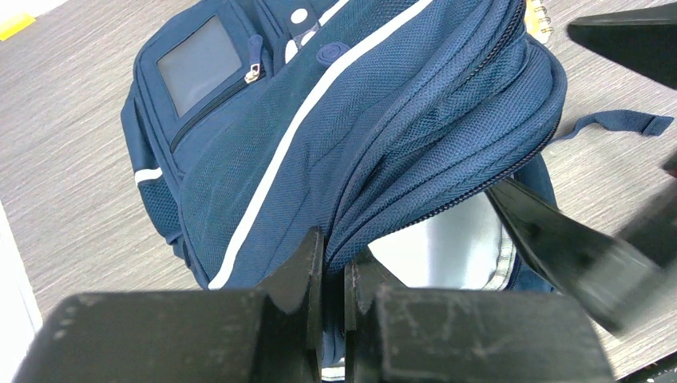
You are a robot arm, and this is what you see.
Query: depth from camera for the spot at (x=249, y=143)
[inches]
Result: Roughly 8.5 inches.
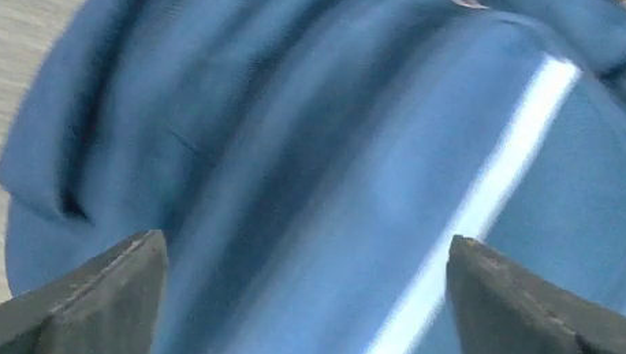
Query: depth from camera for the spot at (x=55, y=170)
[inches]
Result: Roughly 8.9 inches.
